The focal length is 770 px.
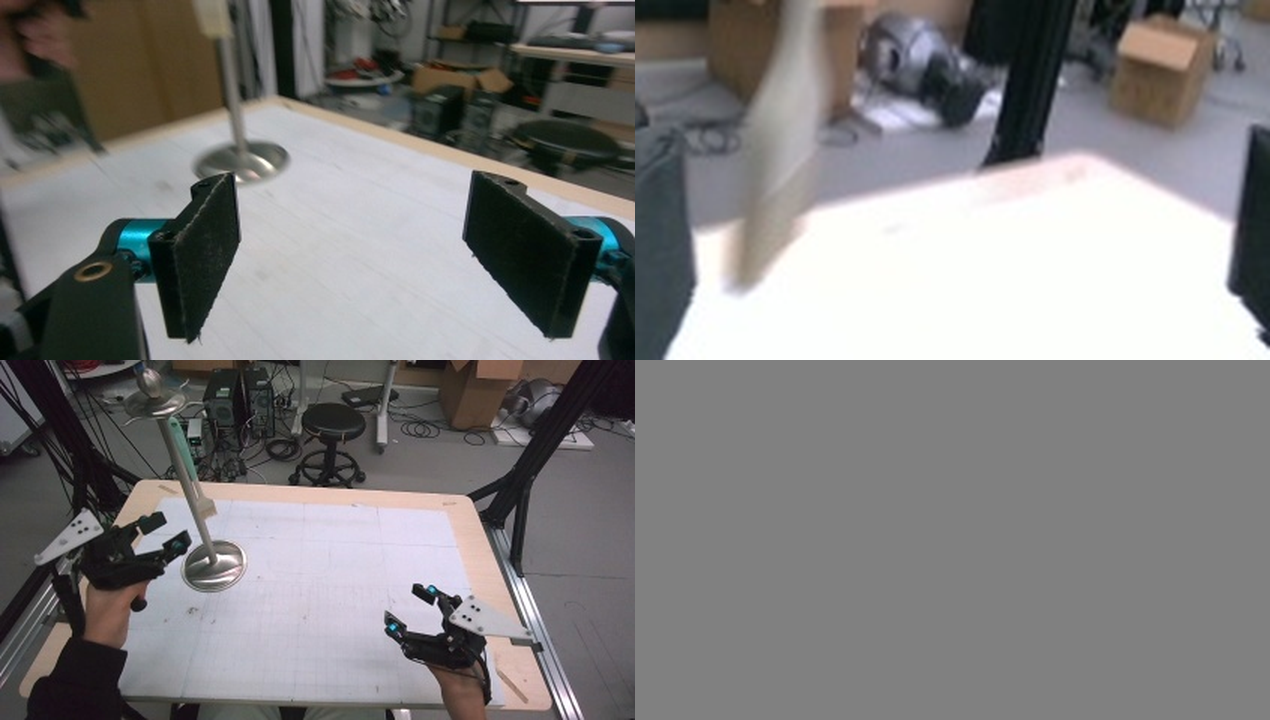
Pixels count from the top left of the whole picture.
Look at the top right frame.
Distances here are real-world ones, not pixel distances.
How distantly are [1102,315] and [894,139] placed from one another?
1997 mm

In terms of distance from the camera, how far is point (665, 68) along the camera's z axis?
106.08 inches

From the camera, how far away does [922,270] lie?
56.9 cm

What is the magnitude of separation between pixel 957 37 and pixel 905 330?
320.9cm

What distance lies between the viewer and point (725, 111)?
2.455 m

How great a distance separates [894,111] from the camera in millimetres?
2750

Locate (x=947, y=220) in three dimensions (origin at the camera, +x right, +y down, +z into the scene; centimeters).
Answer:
(-0.6, 3.3, 64.6)

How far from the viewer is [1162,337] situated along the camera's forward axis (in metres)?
0.552

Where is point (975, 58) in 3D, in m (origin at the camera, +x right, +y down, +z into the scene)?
(0.098, -0.571, 3.567)

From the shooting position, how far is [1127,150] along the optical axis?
2.812 metres

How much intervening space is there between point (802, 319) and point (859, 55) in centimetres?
217.6

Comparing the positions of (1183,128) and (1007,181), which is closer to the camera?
(1007,181)

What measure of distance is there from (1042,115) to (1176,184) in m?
1.094

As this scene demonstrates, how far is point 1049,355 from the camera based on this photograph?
50.7 cm

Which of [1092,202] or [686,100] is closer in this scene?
[1092,202]

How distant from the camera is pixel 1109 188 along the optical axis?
780 millimetres

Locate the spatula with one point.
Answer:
(792, 64)

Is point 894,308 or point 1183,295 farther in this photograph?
point 1183,295
